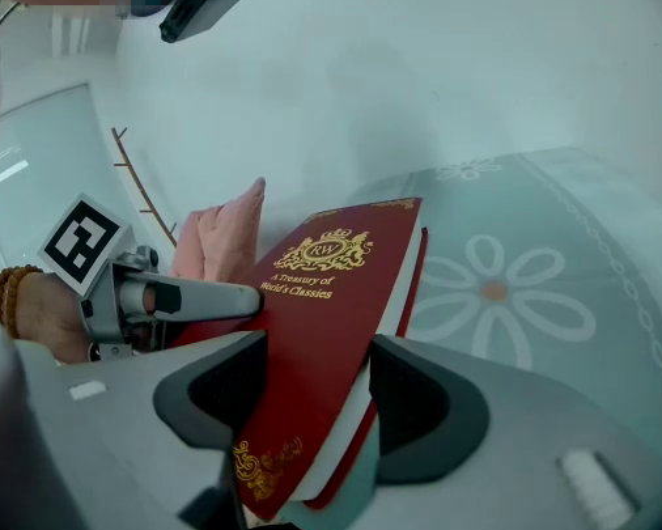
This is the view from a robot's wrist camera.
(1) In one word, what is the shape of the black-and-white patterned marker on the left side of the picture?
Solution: Square
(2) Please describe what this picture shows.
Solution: A red hardcover volume with gold decoration is positioned between the dark jaws of a gripper, with a second gripping device at the left, a pink cushion behind it, and a pale green surface with a white floral pattern nearby.
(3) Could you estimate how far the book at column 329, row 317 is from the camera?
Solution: 111mm
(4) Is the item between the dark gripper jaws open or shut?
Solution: It is shut.
